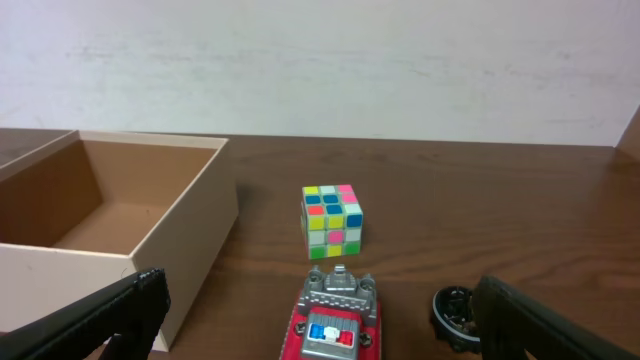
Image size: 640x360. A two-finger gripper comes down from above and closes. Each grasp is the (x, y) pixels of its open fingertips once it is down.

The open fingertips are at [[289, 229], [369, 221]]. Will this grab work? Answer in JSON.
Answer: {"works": true}

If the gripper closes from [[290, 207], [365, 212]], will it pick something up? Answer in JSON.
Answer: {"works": true}

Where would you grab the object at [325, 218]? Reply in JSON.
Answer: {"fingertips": [[291, 230], [365, 216]]}

